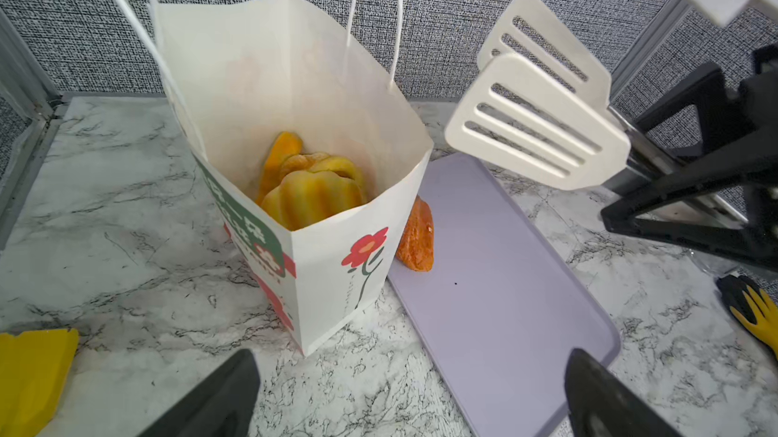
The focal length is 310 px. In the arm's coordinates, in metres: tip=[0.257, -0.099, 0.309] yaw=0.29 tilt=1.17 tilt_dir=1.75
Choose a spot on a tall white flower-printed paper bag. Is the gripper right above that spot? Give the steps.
Tall white flower-printed paper bag: pixel (285, 70)
Going straight down, the gripper lands at: (335, 436)
Gap right in the picture ≈ -0.102 m
Gap up in the picture ≈ 0.279 m
Picture right, in the arm's axes = (cos(yaw), sin(yaw)) = (cos(0.29), sin(0.29)) = (0.958, 0.286)
Picture up, in the arm's axes = (-sin(yaw), cos(yaw)) = (-0.286, 0.958)
Move = gap right × picture right + gap up × picture up = -0.102 × (0.958, 0.286) + 0.279 × (-0.286, 0.958) = (-0.178, 0.238) m
New position = tip + move = (0.257, -0.099) + (-0.178, 0.238) = (0.079, 0.139) m
Length of the move = √((-0.178)² + 0.238²) = 0.297 m
Lined up (within 0.02 m)? 0.297 ≥ 0.02, so no
